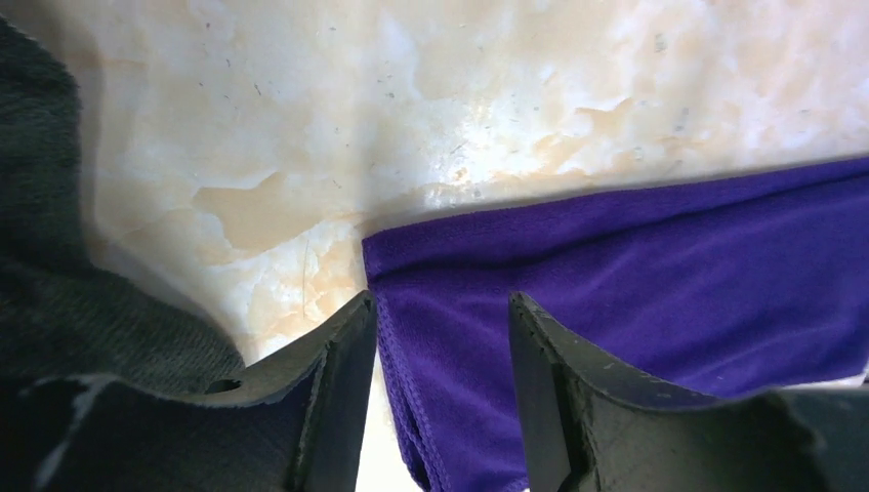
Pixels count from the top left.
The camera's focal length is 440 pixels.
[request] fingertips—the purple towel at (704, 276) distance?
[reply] 6.4 in
